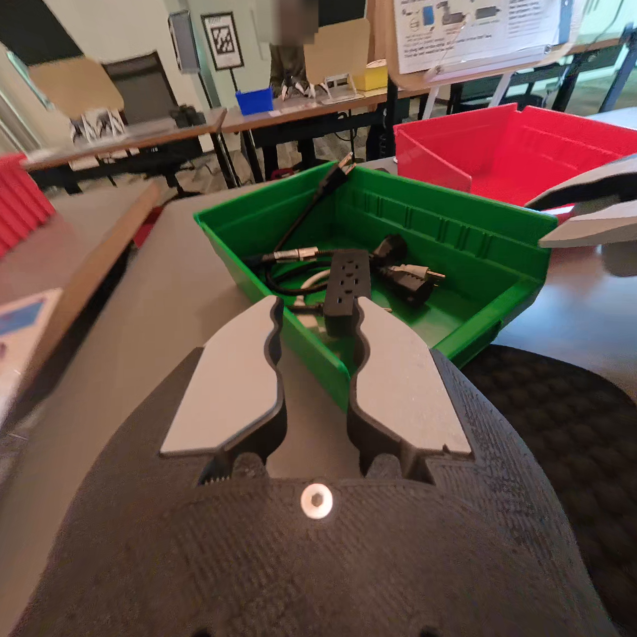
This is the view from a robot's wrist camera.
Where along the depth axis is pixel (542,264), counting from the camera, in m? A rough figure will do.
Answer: Its depth is about 0.2 metres.
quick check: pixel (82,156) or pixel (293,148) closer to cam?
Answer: It looks like pixel (82,156) is nearer.
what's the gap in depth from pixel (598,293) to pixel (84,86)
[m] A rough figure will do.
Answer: Around 1.1 metres, I think.
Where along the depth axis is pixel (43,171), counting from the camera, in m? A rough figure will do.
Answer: About 1.5 metres.
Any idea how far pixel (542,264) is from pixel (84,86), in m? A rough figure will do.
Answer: Best guess: 2.2 metres.
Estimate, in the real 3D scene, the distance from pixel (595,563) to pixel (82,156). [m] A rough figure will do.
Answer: Approximately 2.1 metres.
